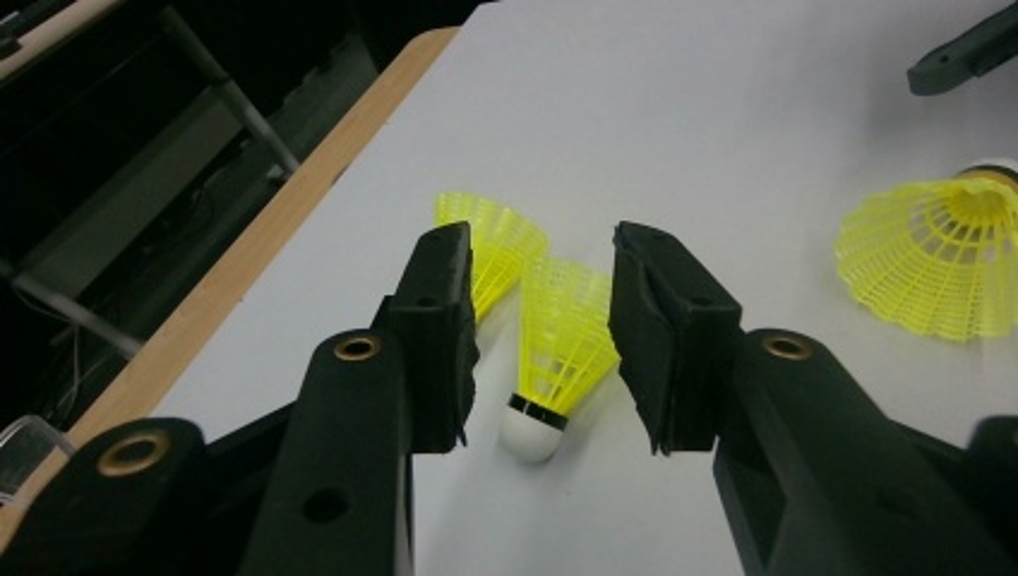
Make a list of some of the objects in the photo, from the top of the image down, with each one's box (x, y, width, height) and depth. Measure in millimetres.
- yellow shuttlecock: [836, 166, 182, 175], 213 mm
- yellow shuttlecock: [435, 192, 115, 130], 258 mm
- yellow shuttlecock: [502, 257, 117, 204], 211 mm

